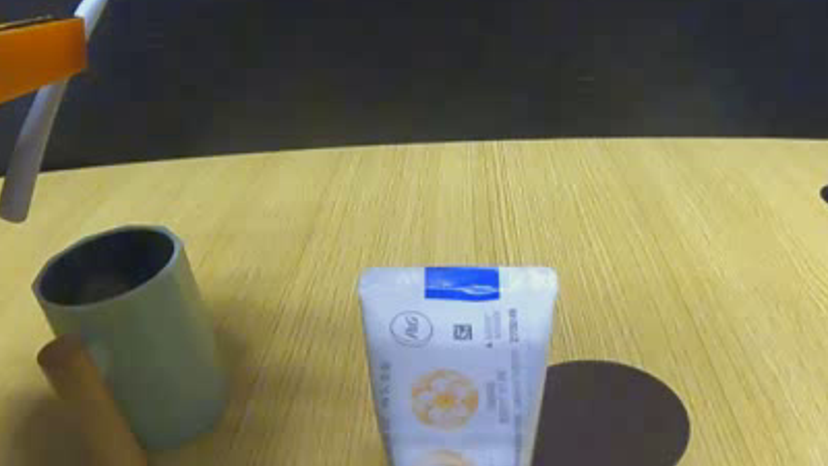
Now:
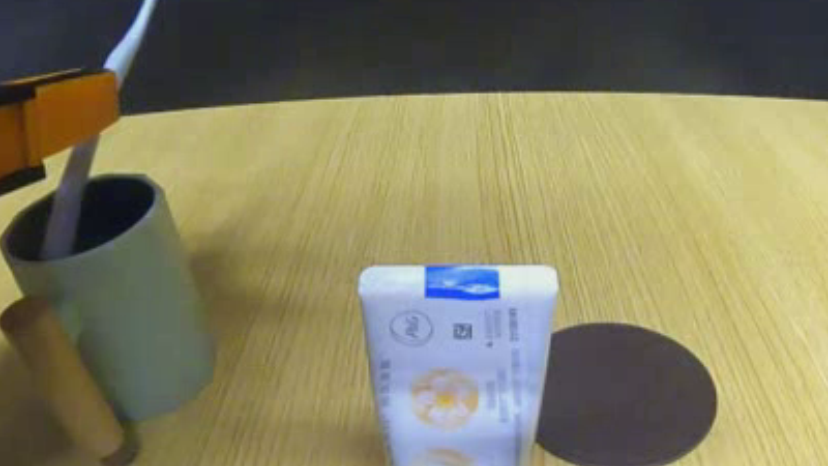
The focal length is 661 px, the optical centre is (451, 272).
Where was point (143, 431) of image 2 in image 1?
[164, 460]
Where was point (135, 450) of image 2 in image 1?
out of view
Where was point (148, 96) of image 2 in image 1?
[158, 147]
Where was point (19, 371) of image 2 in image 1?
[53, 407]
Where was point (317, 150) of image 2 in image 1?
[321, 197]
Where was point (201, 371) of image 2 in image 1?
[217, 406]
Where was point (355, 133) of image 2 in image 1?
[356, 181]
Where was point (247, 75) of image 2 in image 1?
[254, 124]
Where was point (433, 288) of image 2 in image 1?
moved
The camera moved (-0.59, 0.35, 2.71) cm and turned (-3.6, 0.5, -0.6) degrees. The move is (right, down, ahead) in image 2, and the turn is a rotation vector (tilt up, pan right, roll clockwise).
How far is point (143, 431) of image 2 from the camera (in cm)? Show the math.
Same point in image 1: (164, 460)
Lens distortion: too large to triangulate
Depth by eye ≈ 24.3 cm
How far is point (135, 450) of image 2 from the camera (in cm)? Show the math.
Same point in image 1: out of view, so can't triangulate
Depth by eye ≈ 23.5 cm
